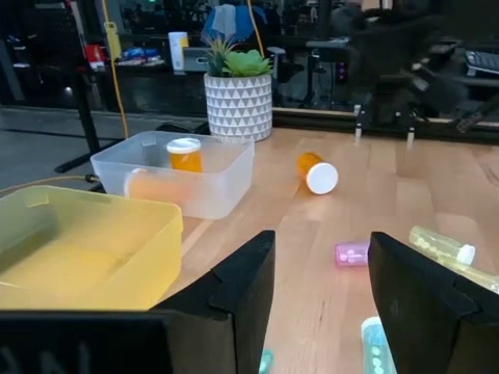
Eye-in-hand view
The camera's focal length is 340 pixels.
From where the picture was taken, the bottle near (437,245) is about 0.36 m away.
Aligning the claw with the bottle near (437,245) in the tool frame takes 0.14 m right and 0.12 m down.
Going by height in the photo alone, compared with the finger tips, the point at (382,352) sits lower.
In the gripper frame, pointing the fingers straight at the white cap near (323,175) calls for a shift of 0.03 m right and 0.08 m down.
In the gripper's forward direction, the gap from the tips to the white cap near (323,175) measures 0.35 m.
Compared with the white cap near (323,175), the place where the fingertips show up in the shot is lower.
